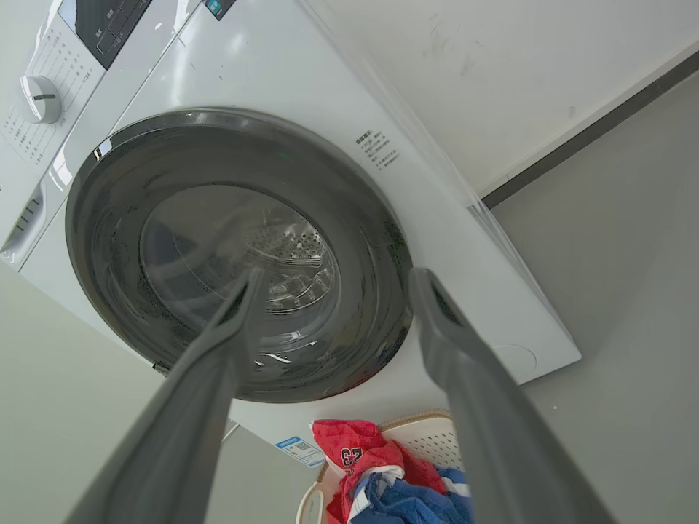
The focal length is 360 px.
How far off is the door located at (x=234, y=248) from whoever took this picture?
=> The camera is 543 millimetres from the door located at (x=234, y=248).
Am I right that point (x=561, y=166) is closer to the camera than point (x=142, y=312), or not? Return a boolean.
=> False
